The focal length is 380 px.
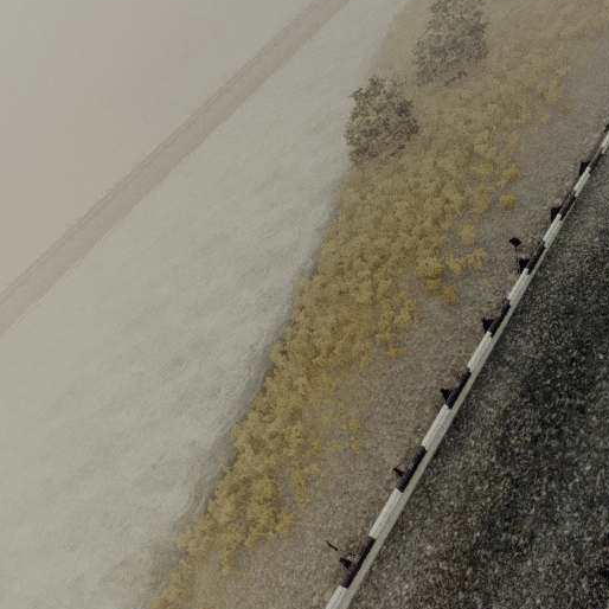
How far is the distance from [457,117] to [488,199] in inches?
242

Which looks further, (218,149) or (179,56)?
(179,56)

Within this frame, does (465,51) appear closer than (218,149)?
Yes

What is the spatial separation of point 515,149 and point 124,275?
2163 cm

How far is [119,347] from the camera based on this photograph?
1897 centimetres

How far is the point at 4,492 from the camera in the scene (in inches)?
646

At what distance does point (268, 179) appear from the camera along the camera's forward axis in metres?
22.3

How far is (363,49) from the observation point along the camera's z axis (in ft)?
90.0

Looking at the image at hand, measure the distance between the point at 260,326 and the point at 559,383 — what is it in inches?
387

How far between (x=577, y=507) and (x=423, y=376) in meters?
4.08

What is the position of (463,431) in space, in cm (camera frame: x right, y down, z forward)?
(353, 282, 807)

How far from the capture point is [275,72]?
112 feet

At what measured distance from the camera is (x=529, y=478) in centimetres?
691

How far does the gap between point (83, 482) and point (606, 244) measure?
18.4 meters

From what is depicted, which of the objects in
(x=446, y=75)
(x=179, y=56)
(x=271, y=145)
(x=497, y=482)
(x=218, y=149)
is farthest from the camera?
(x=179, y=56)

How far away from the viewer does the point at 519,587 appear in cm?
602

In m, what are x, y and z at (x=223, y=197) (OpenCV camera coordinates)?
(-4.92, -6.52, 23.90)

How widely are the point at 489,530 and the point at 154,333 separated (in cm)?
1575

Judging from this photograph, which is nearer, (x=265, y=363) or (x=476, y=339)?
(x=476, y=339)

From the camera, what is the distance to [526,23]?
17441 millimetres

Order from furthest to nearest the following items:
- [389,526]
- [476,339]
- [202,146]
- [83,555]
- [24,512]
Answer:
[202,146] → [24,512] → [83,555] → [476,339] → [389,526]

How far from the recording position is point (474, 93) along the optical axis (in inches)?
637

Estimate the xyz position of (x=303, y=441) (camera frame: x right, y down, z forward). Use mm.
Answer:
(3, 3659, 9927)
